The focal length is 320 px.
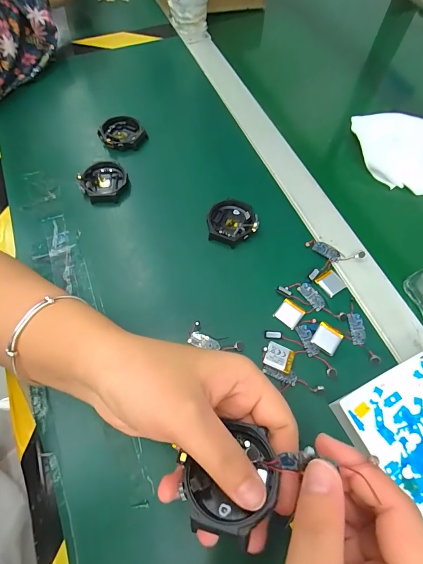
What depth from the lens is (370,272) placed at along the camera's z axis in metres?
0.313

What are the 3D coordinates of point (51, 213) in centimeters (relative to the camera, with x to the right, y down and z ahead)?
(-16.7, -7.1, 33.4)

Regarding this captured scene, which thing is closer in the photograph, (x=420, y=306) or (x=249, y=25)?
(x=420, y=306)

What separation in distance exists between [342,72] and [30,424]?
1331 millimetres

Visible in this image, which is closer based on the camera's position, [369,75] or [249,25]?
[249,25]

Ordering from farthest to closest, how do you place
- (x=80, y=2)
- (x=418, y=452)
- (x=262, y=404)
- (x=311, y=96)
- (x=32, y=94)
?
(x=311, y=96), (x=80, y=2), (x=32, y=94), (x=418, y=452), (x=262, y=404)

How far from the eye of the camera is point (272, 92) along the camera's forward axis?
1.150 metres

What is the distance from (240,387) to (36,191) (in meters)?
0.309

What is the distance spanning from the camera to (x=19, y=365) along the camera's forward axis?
0.654 feet

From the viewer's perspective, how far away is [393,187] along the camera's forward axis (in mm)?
370

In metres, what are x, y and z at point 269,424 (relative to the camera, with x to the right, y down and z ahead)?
(0.032, 0.078, 0.177)

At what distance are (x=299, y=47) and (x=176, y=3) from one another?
743mm

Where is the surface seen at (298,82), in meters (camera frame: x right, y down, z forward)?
(0.306, -0.699, 1.122)

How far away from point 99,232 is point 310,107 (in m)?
1.177

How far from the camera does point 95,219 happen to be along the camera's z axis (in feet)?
1.101

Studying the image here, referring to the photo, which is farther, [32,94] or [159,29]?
[159,29]

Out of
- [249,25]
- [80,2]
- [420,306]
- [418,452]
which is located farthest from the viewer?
[249,25]

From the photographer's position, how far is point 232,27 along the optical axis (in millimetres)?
563

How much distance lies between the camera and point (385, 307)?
296 millimetres

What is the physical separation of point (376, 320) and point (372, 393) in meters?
0.066

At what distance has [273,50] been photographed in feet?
3.321

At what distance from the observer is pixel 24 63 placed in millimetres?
422

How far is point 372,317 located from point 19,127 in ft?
1.541
